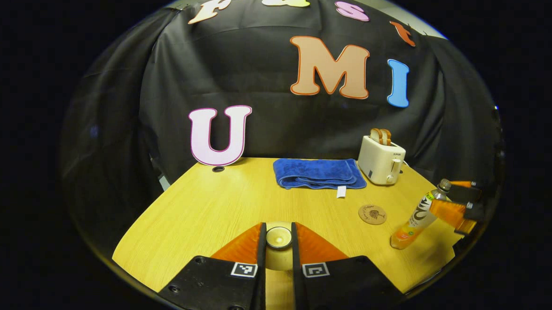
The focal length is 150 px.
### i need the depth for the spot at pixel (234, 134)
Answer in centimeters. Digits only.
62.6

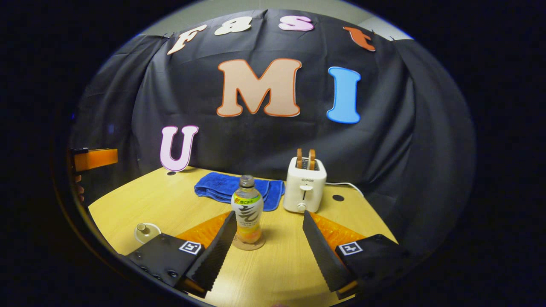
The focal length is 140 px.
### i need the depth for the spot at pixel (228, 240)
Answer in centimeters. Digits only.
10.2

